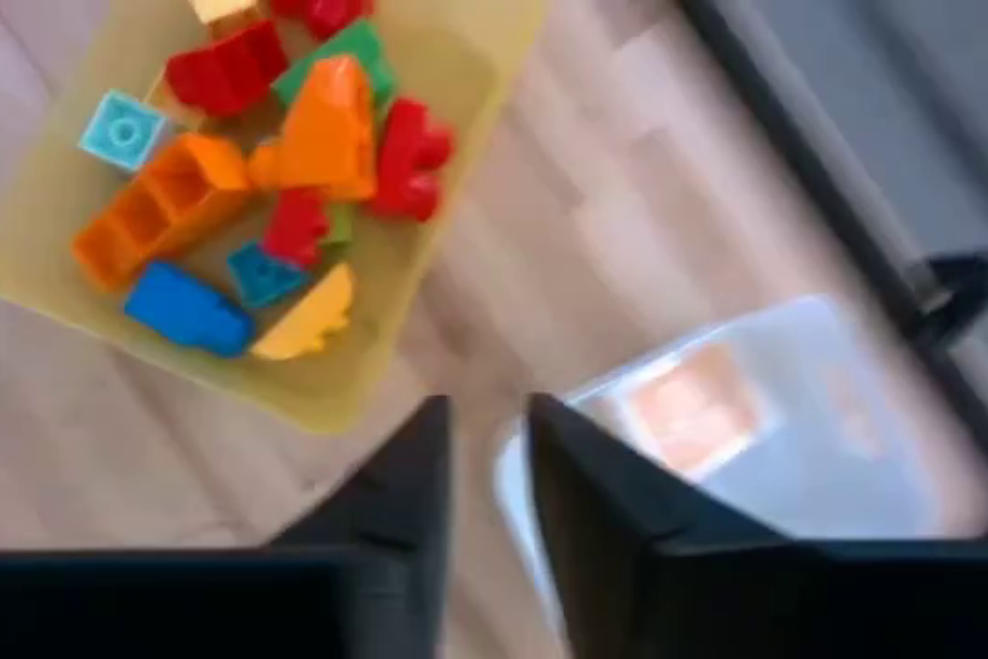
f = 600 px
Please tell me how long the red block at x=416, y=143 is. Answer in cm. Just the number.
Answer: 6.0
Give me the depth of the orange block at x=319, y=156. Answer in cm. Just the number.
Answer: 28.5
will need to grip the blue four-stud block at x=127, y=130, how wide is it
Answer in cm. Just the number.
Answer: 3.4
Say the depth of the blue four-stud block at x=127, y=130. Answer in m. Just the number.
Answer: 0.295
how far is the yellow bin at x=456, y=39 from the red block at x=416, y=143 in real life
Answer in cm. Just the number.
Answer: 9.2
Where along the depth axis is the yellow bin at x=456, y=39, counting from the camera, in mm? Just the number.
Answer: 364
